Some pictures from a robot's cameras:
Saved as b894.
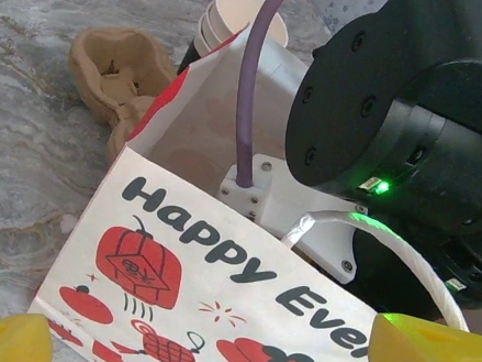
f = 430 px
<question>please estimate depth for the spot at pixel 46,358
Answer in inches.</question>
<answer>3.5 inches</answer>
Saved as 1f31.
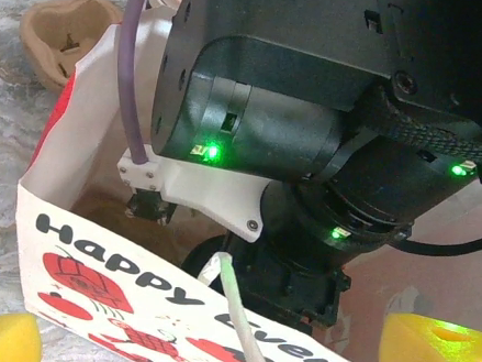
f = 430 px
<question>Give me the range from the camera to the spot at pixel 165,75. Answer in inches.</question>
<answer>6.0 inches</answer>
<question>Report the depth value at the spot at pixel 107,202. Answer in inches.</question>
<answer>14.3 inches</answer>
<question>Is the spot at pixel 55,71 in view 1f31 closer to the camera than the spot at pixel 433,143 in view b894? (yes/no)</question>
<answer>no</answer>
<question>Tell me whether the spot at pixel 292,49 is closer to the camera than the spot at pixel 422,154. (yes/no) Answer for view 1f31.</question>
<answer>yes</answer>
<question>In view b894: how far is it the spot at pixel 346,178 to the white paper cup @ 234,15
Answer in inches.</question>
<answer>13.4 inches</answer>
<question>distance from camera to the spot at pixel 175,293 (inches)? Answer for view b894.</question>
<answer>8.4 inches</answer>
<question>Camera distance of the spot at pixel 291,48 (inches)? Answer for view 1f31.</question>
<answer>4.3 inches</answer>
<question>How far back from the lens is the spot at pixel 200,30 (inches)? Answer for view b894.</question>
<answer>17.2 inches</answer>
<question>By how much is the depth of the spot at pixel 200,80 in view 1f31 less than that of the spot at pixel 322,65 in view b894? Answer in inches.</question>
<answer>1.3 inches</answer>
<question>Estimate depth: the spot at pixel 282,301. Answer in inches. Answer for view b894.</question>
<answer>7.2 inches</answer>
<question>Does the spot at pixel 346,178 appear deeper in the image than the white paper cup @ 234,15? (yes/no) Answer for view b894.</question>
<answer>no</answer>
